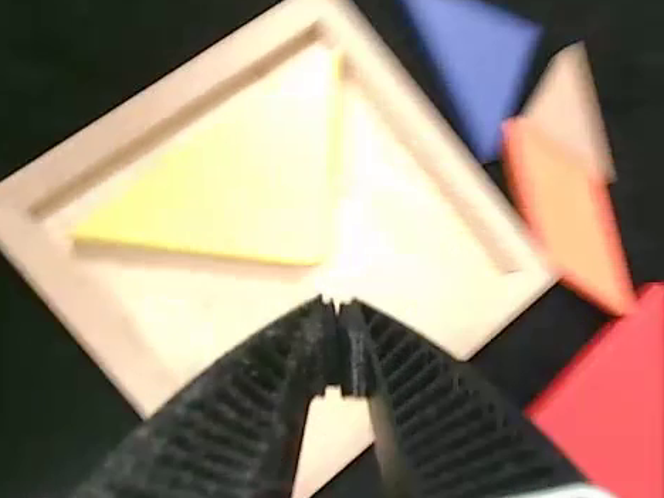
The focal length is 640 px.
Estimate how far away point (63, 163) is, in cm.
17.9
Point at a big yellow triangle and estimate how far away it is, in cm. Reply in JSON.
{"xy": [239, 182], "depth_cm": 19.0}
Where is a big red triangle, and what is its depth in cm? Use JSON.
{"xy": [620, 403], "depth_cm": 21.3}
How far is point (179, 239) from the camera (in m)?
0.185
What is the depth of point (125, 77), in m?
0.189
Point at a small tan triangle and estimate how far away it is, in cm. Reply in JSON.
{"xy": [573, 104], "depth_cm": 22.0}
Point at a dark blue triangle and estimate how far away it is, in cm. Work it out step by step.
Position in the image: (473, 53)
Endpoints: (435, 72), (538, 24)
Apparent size = sqrt((538 - 435)^2 + (72 - 24)^2) = 114 px
True size: about 4.0 cm
Distance = focal length * true size / apparent size = 640 * 4.0 / 114 = 22.5 cm
